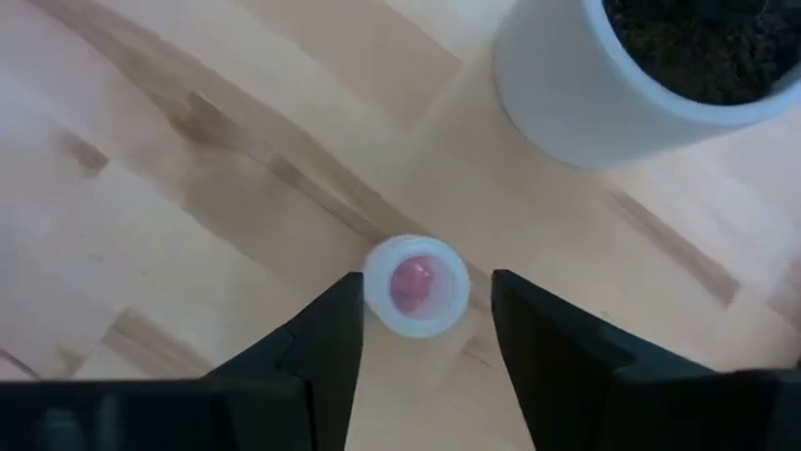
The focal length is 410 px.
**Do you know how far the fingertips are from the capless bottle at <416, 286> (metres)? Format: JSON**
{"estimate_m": 0.029}

